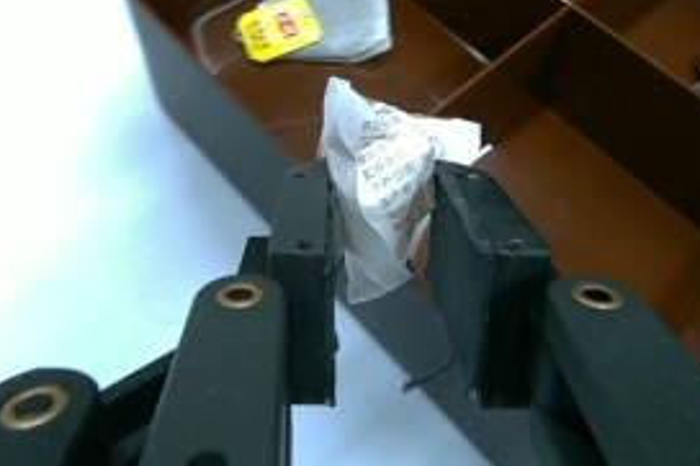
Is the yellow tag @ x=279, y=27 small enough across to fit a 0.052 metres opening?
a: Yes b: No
a
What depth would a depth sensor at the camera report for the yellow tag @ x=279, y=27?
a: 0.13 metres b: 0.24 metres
b
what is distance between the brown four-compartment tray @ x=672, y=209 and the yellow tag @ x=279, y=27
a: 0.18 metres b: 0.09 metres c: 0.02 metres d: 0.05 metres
a
